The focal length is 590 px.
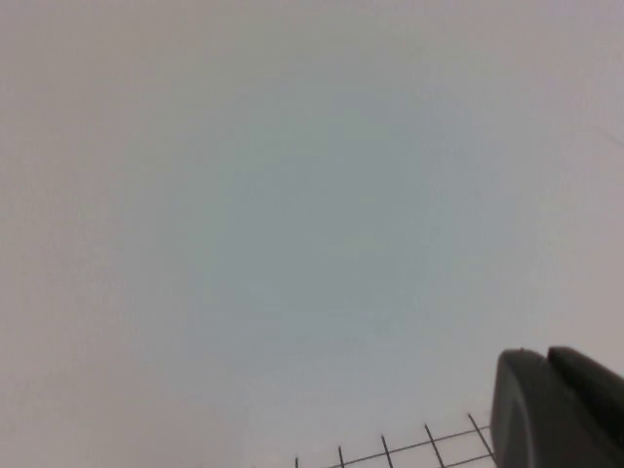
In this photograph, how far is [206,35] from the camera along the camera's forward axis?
414 mm

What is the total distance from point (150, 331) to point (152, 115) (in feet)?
0.635

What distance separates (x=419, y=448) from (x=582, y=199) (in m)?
0.294

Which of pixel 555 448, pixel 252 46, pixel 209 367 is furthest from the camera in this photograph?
pixel 209 367

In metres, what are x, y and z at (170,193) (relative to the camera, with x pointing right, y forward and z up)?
(-0.108, 0.461, 0.038)

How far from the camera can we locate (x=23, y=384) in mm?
525

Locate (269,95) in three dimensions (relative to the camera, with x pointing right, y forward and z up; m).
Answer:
(-0.028, 0.437, 0.109)

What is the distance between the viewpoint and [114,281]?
491 millimetres

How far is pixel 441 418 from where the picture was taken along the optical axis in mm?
609

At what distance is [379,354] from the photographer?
56.3 centimetres

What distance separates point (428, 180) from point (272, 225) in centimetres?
13.8

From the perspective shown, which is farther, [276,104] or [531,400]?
[276,104]

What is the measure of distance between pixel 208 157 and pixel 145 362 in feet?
0.669

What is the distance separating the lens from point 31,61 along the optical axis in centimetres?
40.6

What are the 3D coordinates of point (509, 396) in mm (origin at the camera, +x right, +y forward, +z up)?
(34, 102, -26)

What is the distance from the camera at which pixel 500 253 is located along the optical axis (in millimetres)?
536

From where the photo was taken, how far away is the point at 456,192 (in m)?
0.510

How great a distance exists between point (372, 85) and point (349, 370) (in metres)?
0.270

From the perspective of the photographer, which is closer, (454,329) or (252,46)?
(252,46)

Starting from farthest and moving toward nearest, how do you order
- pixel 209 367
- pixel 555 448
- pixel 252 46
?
pixel 209 367, pixel 252 46, pixel 555 448

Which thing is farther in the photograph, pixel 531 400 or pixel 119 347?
pixel 119 347

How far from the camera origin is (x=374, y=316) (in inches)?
21.51

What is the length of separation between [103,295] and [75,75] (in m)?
0.181
